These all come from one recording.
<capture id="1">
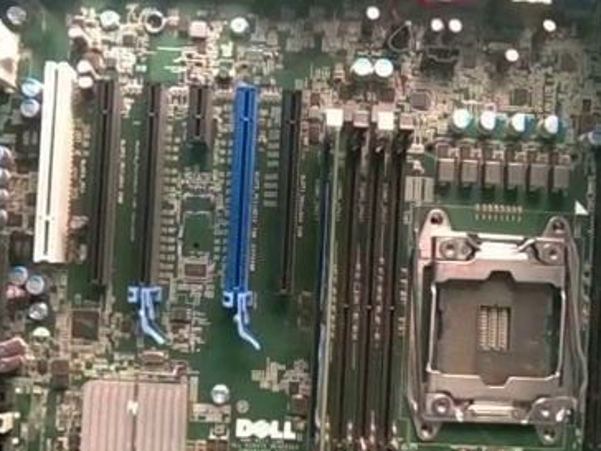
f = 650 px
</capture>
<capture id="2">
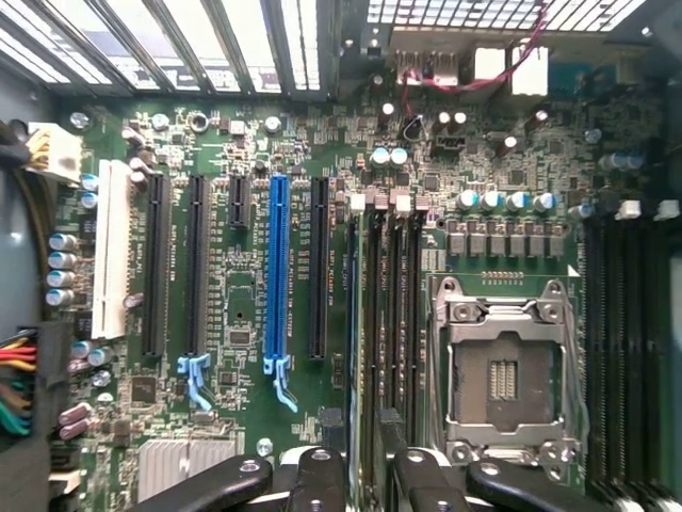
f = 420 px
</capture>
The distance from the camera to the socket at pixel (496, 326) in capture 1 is 291mm.
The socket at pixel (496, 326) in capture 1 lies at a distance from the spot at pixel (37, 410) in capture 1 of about 209mm.
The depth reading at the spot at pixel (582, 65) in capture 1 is 302mm.
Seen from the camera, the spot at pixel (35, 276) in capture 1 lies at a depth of 283mm.
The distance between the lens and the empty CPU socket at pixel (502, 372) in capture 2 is 215mm.
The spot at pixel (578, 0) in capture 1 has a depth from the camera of 303mm.
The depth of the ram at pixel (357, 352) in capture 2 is 209mm.
